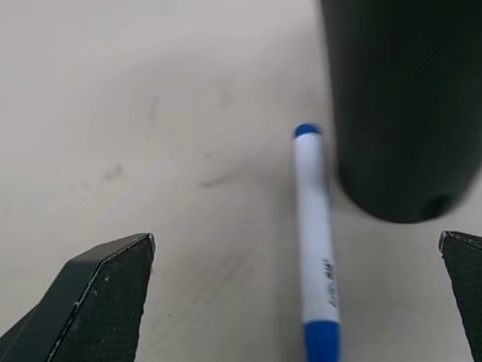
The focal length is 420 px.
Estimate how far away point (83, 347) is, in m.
0.065
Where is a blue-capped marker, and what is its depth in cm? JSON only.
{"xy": [317, 262], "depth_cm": 16.5}
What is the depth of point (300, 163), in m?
0.188
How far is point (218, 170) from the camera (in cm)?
21.1
